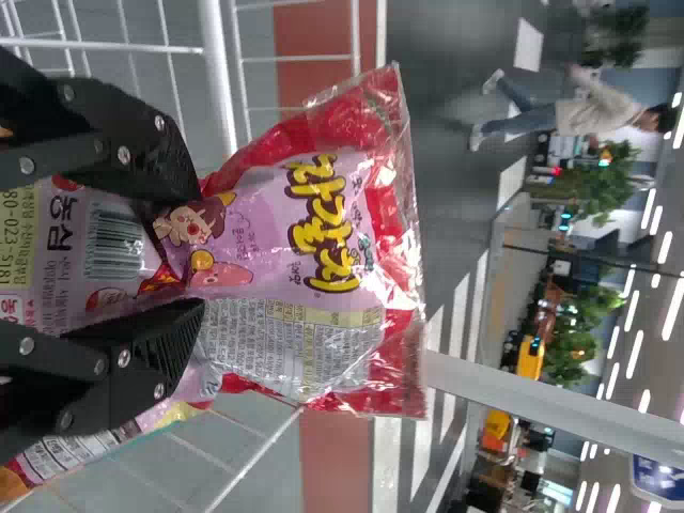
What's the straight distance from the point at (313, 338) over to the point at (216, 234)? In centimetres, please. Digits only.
6
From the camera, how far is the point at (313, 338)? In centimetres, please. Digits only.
19
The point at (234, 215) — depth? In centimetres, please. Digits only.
16
